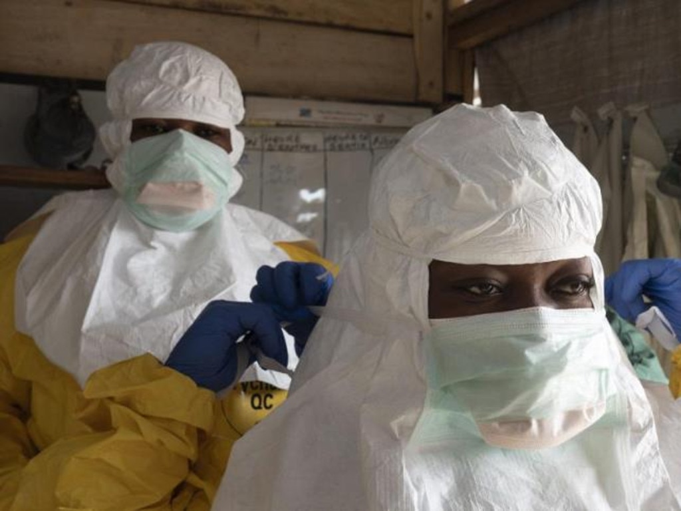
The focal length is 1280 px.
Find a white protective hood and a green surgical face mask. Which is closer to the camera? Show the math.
White protective hood: pixel (133, 260), depth ≈ 158.6 cm
Green surgical face mask: pixel (517, 376), depth ≈ 114.0 cm
Comparison: 114.0 < 158.6
Closer: green surgical face mask
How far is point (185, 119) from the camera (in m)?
1.678
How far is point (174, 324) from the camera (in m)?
1.527
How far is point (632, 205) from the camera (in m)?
1.769
